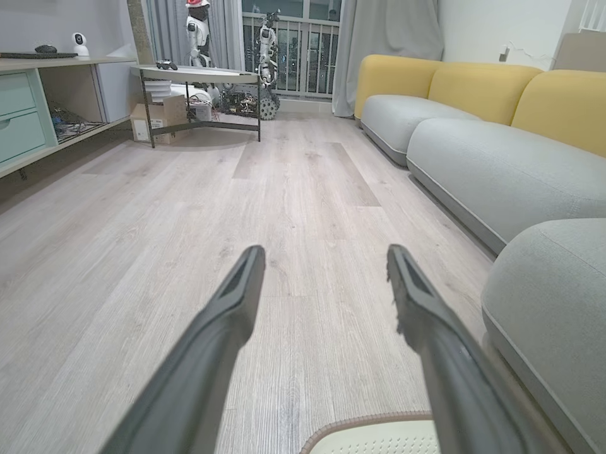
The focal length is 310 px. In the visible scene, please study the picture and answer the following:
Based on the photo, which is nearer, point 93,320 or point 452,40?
point 93,320

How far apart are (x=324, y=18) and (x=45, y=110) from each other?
315.6 centimetres

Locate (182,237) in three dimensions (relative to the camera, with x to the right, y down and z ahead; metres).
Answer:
(-0.420, 0.035, 1.128)

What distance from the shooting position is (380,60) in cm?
267.4

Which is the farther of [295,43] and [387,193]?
[295,43]

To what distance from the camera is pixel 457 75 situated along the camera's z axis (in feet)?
7.416

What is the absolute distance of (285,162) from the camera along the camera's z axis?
193.8cm

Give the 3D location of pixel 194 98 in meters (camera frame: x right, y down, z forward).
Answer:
(-0.923, -1.095, 2.684)

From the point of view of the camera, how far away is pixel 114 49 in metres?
2.394

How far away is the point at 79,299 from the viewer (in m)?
0.844

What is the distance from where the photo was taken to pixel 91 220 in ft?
3.956

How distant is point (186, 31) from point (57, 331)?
3.054 meters

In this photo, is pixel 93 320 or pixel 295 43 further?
pixel 295 43

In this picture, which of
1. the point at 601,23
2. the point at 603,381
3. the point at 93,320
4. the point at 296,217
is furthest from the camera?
the point at 601,23

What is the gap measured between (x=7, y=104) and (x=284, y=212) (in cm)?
108.0

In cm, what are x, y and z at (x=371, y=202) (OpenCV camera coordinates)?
(32.5, -12.0, 145.4)

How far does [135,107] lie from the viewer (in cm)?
204.9

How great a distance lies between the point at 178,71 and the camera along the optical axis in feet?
6.385

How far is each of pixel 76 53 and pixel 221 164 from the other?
984 millimetres

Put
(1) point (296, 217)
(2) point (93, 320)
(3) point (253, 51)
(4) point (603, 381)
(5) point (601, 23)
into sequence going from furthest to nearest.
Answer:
(3) point (253, 51)
(5) point (601, 23)
(1) point (296, 217)
(2) point (93, 320)
(4) point (603, 381)

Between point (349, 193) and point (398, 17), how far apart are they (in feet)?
8.840

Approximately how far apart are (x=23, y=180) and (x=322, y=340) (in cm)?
162.3

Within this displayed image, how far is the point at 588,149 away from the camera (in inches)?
47.92
